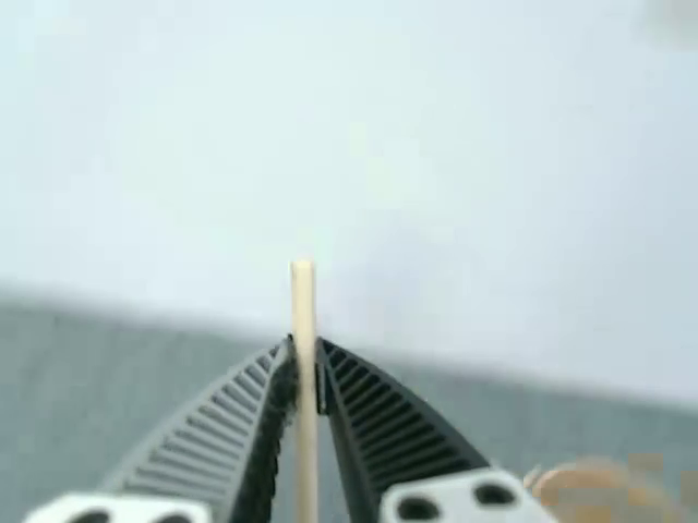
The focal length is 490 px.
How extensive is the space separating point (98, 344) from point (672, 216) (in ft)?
1.645

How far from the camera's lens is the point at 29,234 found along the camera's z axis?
44.4cm

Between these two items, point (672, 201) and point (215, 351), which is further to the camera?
point (215, 351)

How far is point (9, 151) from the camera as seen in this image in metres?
0.390

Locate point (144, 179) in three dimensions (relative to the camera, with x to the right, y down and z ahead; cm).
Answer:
(-16.6, -6.8, 40.4)

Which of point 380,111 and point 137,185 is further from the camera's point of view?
point 137,185

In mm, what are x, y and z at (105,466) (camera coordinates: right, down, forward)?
(-178, 149, 361)

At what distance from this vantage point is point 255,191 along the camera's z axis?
16.03 inches

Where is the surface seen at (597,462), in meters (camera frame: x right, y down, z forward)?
(0.229, 0.184, 0.456)

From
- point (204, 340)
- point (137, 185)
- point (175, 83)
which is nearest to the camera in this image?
point (175, 83)

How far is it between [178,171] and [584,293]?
0.380m

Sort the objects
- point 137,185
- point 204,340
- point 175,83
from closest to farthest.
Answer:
point 175,83, point 137,185, point 204,340

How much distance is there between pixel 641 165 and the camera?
378 millimetres

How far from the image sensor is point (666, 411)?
1.714ft

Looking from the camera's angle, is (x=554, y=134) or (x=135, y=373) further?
(x=135, y=373)

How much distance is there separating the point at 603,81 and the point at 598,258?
164 millimetres

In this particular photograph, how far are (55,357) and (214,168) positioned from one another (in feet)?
0.697

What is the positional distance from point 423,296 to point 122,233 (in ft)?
0.927

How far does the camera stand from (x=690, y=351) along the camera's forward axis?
19.92 inches

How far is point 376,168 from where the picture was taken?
390mm

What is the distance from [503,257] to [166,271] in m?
0.312

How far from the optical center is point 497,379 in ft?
1.668

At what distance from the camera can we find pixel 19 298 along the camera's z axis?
45.8cm
